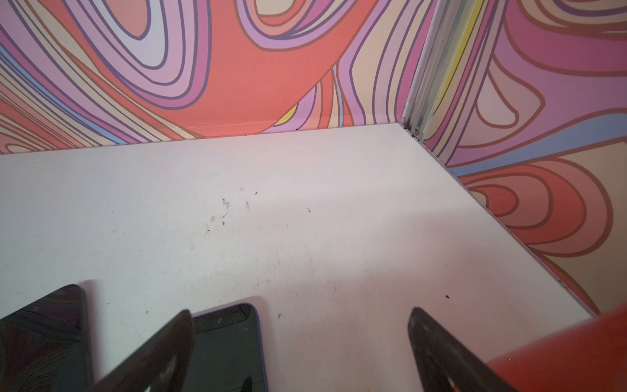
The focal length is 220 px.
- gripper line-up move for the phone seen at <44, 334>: 194 mm left and 71 mm down.
